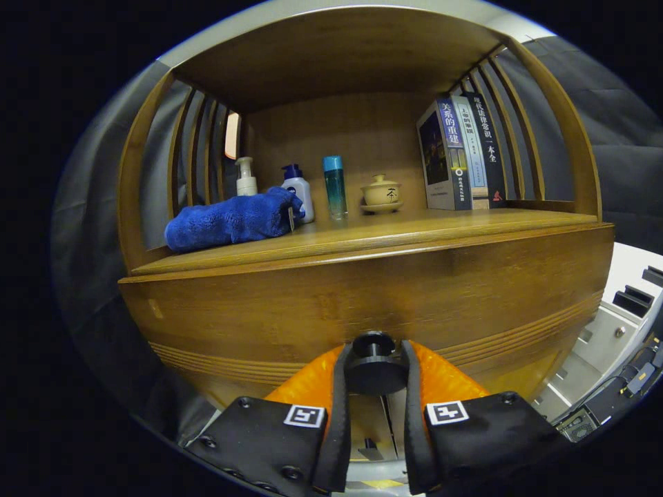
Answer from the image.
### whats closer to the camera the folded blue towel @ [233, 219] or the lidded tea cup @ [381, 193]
folded blue towel

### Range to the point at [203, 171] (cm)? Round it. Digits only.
35

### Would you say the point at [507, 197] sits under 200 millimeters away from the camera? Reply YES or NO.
NO.

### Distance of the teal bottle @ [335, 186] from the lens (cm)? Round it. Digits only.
43

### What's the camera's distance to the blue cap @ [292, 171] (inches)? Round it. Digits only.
17

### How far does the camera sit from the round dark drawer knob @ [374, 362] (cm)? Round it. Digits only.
10

